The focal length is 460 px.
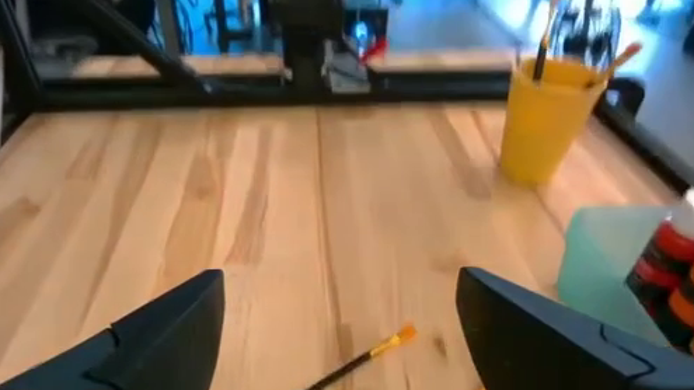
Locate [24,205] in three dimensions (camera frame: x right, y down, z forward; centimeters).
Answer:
(-31.7, 1.0, 42.0)

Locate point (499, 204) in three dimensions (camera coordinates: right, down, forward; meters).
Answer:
(0.146, 0.009, 0.454)

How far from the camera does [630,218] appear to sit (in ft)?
1.13

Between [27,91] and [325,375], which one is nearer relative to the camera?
[325,375]

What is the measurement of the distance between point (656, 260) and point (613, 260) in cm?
4.0

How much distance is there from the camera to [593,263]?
31.6cm

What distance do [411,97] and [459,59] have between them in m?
0.15

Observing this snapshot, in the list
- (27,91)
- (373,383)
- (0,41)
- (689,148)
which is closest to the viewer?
(373,383)

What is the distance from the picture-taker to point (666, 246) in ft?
1.03

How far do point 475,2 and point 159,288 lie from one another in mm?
3904

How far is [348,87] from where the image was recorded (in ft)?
1.99

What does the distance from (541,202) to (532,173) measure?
0.03 metres

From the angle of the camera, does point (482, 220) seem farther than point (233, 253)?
Yes

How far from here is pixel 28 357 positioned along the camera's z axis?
0.29 m

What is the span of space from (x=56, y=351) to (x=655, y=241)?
0.42 m

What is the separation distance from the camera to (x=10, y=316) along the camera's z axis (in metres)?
0.32

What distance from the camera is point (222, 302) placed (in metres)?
0.10

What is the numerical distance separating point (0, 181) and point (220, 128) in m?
0.24

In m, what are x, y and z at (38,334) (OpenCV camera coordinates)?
(-0.223, 0.101, 0.306)

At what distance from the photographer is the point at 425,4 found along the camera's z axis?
3.64m

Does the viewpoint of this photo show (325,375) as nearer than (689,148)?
Yes

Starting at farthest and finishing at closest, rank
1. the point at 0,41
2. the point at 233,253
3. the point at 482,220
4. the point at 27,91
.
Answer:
the point at 27,91 → the point at 0,41 → the point at 482,220 → the point at 233,253

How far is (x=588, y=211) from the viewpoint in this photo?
0.34 metres
